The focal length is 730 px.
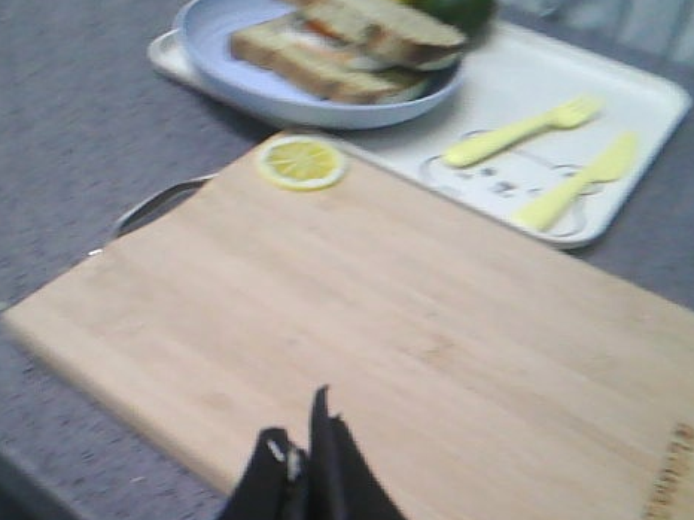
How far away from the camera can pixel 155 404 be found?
32.9 cm

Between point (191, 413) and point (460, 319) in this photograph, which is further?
point (460, 319)

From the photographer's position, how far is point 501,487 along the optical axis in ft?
1.05

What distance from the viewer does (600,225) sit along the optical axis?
482 millimetres

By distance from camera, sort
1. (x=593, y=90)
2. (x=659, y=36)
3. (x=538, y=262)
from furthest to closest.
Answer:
(x=659, y=36) > (x=593, y=90) > (x=538, y=262)

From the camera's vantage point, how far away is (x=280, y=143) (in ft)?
1.62

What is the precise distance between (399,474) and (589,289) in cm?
17.4

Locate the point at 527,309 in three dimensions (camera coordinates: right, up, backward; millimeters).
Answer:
(98, -27, -409)

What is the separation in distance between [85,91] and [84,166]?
0.10 meters

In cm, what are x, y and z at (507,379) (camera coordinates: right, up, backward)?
(7.9, -5.9, -36.8)

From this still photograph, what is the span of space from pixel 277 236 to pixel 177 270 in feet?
0.21

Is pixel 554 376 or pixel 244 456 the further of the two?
pixel 554 376

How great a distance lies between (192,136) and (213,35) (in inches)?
4.52

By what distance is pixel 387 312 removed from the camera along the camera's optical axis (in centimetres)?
39.2

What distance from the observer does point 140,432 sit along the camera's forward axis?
0.33 meters

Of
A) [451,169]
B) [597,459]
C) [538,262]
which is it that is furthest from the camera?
[451,169]

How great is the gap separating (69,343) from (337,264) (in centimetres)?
15.1

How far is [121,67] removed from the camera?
586 mm

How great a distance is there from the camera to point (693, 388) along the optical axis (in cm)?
38.0

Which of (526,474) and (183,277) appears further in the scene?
(183,277)

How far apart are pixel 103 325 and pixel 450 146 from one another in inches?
11.59

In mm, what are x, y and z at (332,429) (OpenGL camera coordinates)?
(-2, -26, -111)

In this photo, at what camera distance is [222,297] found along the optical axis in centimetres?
38.5
